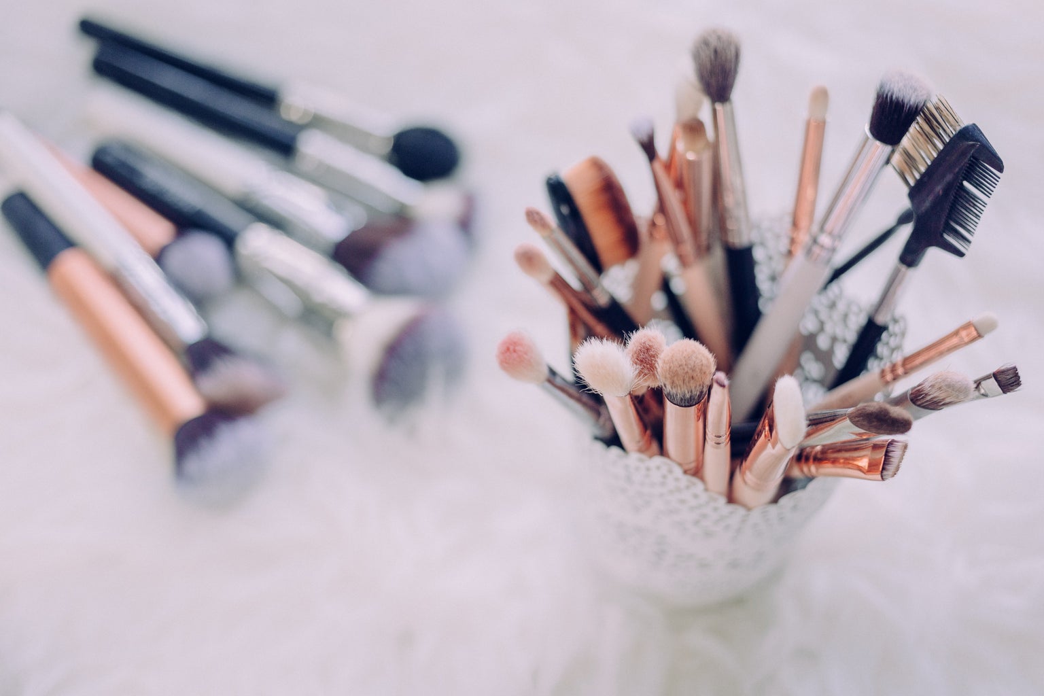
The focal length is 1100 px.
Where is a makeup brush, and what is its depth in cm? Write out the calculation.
Pixel: (315, 112)
Edge pixels: (79, 24), (459, 162)
Size in pixels = sqrt((459 - 79)^2 + (162 - 24)^2) = 404 px
Real size: about 18.7 cm
Depth = focal length * real size / size in pixels = 1100 * 18.7 / 404 = 50.9 cm
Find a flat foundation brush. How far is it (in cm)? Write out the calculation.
Pixel: (826, 238)
Edge pixels: (735, 410), (913, 78)
Size in pixels = sqrt((913 - 735)^2 + (410 - 78)^2) = 377 px
Real size: about 10.9 cm
Depth = focal length * real size / size in pixels = 1100 * 10.9 / 377 = 31.8 cm
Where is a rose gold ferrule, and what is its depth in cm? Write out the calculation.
Pixel: (126, 340)
Edge pixels: (60, 255), (189, 419)
Size in pixels = sqrt((189 - 60)^2 + (419 - 255)^2) = 209 px
Real size: about 8.2 cm
Depth = focal length * real size / size in pixels = 1100 * 8.2 / 209 = 43.2 cm
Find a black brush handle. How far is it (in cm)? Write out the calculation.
Pixel: (198, 99)
Edge pixels: (97, 56), (296, 141)
Size in pixels = sqrt((296 - 97)^2 + (141 - 56)^2) = 216 px
Real size: about 10.2 cm
Depth = focal length * real size / size in pixels = 1100 * 10.2 / 216 = 51.9 cm
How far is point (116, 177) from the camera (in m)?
0.49
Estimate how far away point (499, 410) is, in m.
0.44
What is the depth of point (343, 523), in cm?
41.5
